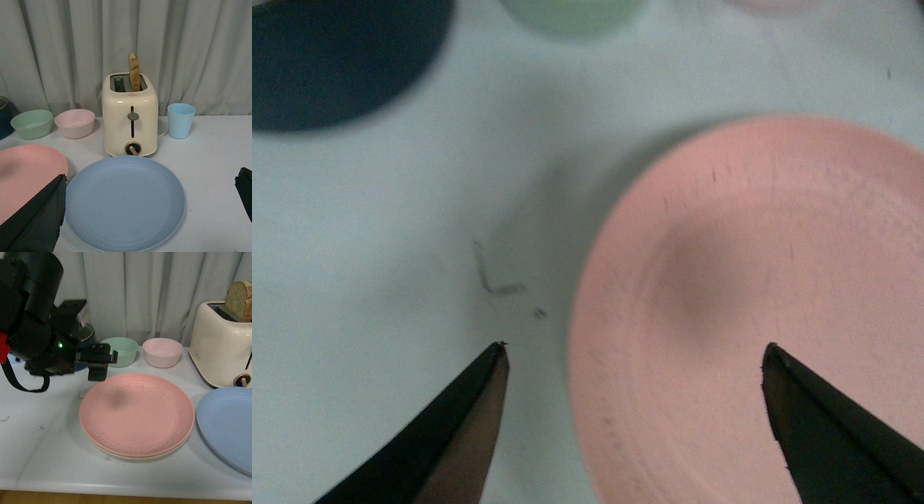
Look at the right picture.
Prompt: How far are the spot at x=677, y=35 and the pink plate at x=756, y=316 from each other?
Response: roughly 18.4 cm

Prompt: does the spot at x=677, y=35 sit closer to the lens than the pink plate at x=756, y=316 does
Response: no

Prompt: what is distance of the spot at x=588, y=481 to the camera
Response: roughly 20.1 cm

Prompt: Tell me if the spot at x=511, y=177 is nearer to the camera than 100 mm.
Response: no

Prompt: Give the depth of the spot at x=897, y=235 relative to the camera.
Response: roughly 22.7 cm

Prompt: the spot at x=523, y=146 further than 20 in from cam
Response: no

